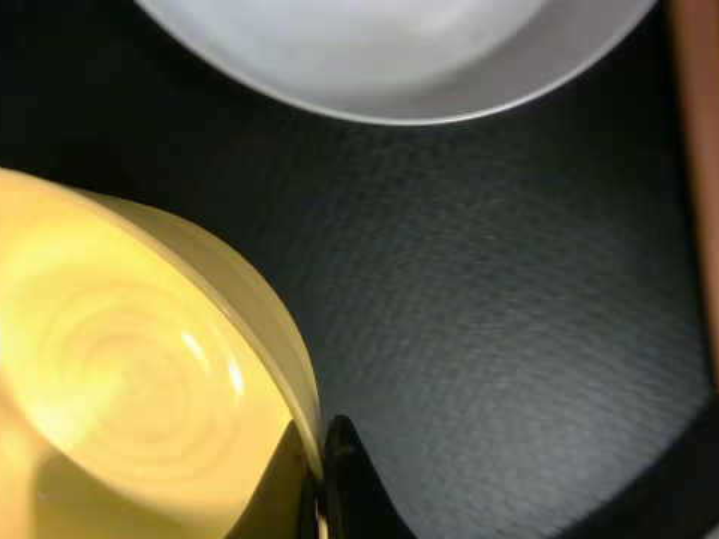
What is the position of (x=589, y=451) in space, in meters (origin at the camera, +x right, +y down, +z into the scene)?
(0.082, 0.066, 0.180)

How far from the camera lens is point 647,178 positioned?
174mm

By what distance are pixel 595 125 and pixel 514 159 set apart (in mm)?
31

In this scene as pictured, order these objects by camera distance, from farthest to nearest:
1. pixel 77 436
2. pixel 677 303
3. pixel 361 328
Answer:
pixel 677 303 → pixel 361 328 → pixel 77 436

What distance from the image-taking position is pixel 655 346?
181 millimetres

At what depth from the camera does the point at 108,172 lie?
0.14 m

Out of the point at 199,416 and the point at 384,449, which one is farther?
the point at 384,449

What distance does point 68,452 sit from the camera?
128 mm

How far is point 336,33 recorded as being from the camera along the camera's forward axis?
0.15m

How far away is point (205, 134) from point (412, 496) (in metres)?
0.14

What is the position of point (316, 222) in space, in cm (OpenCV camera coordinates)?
(-1.4, -1.5, 15.3)

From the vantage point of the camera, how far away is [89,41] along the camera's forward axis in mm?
135

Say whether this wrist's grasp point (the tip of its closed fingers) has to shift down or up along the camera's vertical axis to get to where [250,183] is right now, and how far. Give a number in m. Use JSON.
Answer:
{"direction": "up", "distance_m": 0.060}

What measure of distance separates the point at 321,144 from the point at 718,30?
140 mm

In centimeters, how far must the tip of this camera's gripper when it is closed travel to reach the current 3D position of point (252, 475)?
4.8

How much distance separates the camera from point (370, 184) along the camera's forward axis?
0.510ft

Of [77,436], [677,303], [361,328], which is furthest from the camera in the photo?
[677,303]

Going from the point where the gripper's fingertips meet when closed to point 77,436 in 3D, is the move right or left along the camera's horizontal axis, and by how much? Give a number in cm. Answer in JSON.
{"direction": "left", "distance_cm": 7.0}

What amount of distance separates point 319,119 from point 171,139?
45 mm

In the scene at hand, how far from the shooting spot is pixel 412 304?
0.16 m

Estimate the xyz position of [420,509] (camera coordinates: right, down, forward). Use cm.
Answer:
(2.1, 8.3, 16.9)

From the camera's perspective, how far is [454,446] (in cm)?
16.9

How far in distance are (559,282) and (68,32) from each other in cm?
17.3

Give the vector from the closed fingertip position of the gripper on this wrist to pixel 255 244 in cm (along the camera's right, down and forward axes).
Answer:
(-2.5, -4.2, 5.4)

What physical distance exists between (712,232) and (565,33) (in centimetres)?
8.7

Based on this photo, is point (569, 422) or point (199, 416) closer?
point (199, 416)
